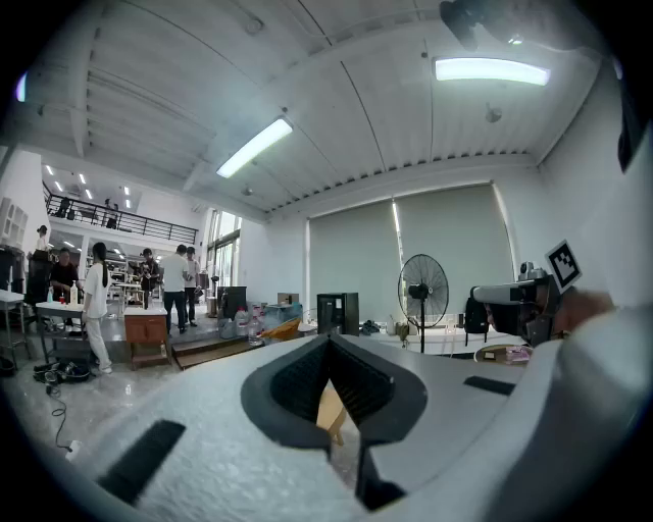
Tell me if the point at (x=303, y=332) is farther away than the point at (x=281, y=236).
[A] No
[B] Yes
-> [A]
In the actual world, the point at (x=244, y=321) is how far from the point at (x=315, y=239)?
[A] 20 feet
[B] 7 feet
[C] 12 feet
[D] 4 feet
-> [B]
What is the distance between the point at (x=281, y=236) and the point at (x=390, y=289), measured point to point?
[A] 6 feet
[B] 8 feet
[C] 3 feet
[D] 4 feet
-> [B]
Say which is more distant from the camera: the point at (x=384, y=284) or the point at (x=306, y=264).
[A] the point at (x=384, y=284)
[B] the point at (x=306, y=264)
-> [B]
